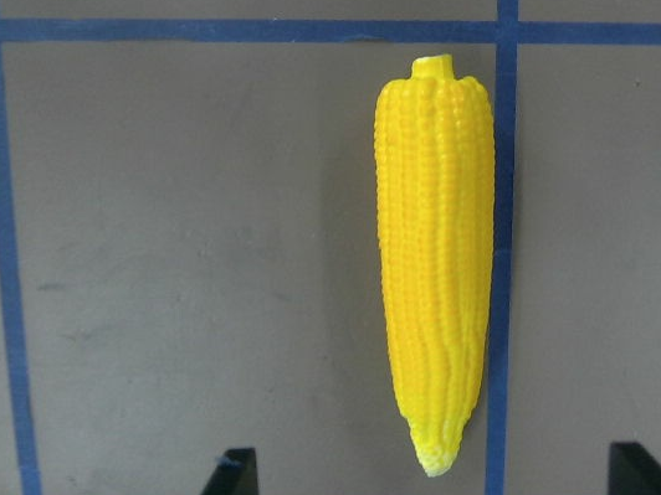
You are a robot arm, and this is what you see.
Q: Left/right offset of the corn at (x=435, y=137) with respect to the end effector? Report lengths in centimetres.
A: right: 0.7 centimetres
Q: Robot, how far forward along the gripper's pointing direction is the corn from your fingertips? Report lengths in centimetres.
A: approx. 7.9 centimetres
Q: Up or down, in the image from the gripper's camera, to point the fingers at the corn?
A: up
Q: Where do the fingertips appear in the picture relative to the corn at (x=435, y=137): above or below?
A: below
